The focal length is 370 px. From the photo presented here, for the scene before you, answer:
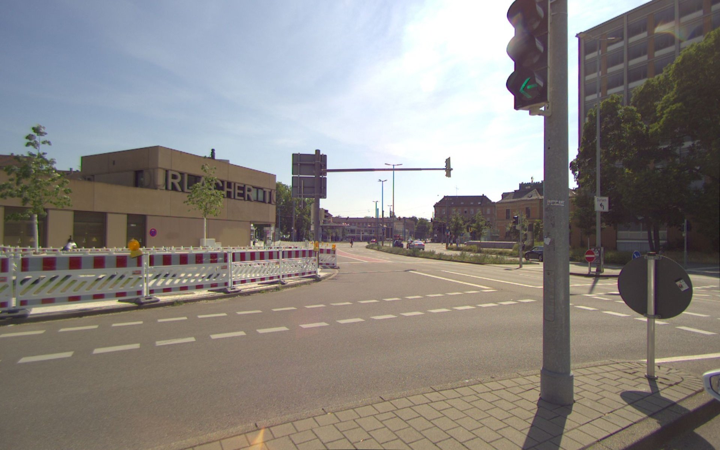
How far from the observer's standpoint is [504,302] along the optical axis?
336 inches

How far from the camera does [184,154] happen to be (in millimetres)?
27535

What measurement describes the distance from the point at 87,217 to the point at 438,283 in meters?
21.3

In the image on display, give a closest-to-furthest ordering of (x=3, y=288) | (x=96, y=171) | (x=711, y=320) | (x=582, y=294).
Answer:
(x=711, y=320) → (x=582, y=294) → (x=3, y=288) → (x=96, y=171)

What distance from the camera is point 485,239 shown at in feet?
254

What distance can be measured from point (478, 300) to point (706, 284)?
11.8 meters

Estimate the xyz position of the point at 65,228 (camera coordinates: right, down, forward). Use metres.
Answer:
(-16.55, 0.04, 20.51)

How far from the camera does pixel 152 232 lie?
82.7 feet

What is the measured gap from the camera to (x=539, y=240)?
10.00ft

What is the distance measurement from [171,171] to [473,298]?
2470 centimetres

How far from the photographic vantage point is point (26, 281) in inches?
522

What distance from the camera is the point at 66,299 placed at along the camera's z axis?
7301mm

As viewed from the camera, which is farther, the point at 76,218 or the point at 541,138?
the point at 76,218

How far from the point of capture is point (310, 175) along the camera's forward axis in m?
20.4

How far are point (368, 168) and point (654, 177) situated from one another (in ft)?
90.0

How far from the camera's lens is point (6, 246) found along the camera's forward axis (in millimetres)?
16526

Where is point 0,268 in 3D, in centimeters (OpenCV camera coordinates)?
(-649, 70, 662)

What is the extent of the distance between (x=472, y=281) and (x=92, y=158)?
98.8 ft

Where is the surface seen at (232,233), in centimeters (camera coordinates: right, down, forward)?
(-1126, 46, 3200)

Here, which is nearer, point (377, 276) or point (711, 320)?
point (711, 320)

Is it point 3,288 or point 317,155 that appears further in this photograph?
point 317,155

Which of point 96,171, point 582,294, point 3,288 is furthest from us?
point 96,171

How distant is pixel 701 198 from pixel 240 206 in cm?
3882
